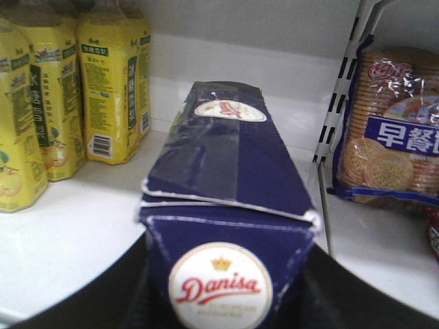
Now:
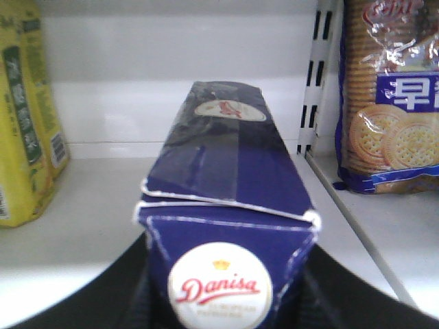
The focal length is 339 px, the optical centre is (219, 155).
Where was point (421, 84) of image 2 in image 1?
[399, 130]
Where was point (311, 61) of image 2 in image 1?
[335, 93]
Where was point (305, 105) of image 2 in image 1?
[325, 126]
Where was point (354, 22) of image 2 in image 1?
[362, 75]
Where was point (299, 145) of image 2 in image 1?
[315, 155]
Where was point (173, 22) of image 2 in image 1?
[237, 50]
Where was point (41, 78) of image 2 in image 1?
[144, 74]
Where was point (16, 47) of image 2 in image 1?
[135, 57]
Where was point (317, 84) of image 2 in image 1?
[338, 112]
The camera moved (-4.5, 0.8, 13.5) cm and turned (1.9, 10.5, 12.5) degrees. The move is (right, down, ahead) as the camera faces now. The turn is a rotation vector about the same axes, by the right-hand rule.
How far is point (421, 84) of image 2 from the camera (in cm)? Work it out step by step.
In image 1: (399, 130)
Lens distortion: small
Corrected for the turn = (399, 130) rotated by (-1.9, -10.5, -12.5) degrees = (318, 114)
Shift in x = 318 - 421 = -103 px
Pixels from centre = 318 - 219 = 99 px
Depth = (focal length * move right - pixels from centre * move ahead) / shift = (339 * (-4.5) - 99 * 13.5) / (-103) = (-1525.5 - 1336.5) / (-103) = -2862 / (-103) = 27.8 cm
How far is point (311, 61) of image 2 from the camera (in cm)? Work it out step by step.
In image 1: (335, 93)
Lens distortion: small
Corrected for the turn = (335, 93) rotated by (-1.9, -10.5, -12.5) degrees = (255, 91)
Shift in x = 255 - 311 = -56 px
Pixels from centre = 255 - 219 = 36 px
Depth = (focal length * move right - pixels from centre * move ahead) / shift = (339 * (-4.5) - 36 * 13.5) / (-56) = (-1525.5 - 486) / (-56) = -2011.5 / (-56) = 35.9 cm
